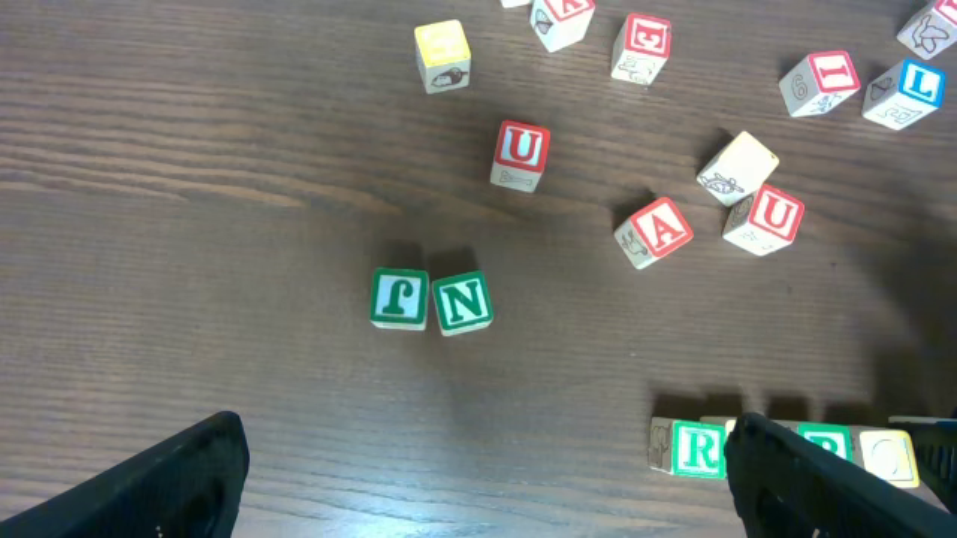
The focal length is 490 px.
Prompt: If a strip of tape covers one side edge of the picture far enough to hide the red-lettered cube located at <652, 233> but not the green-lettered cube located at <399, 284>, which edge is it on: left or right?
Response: right

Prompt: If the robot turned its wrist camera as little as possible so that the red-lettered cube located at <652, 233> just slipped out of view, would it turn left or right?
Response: left

